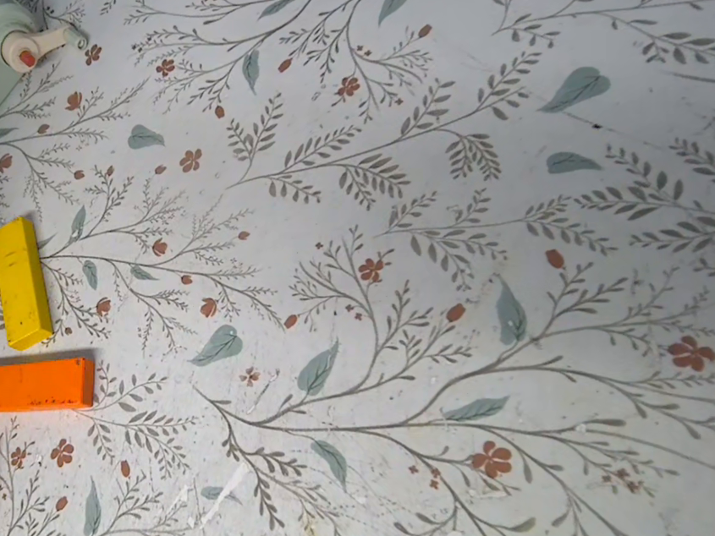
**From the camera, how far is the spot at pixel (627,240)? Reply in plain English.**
The camera sees the spot at pixel (627,240) at a depth of 321mm.

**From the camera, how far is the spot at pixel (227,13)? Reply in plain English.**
The camera sees the spot at pixel (227,13) at a depth of 416mm.

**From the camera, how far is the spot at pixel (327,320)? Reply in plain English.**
The camera sees the spot at pixel (327,320) at a depth of 328mm.

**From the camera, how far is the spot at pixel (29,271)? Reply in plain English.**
The camera sees the spot at pixel (29,271) at a depth of 355mm.

